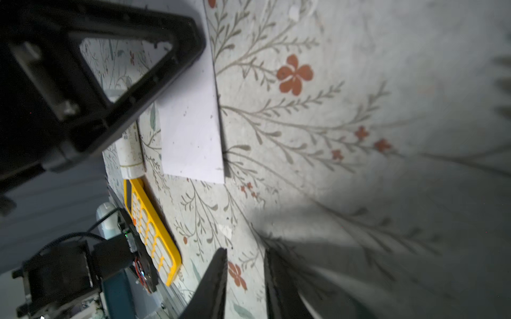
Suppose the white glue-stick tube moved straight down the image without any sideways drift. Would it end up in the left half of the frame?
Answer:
yes
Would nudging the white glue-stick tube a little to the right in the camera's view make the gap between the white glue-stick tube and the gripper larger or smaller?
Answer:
smaller
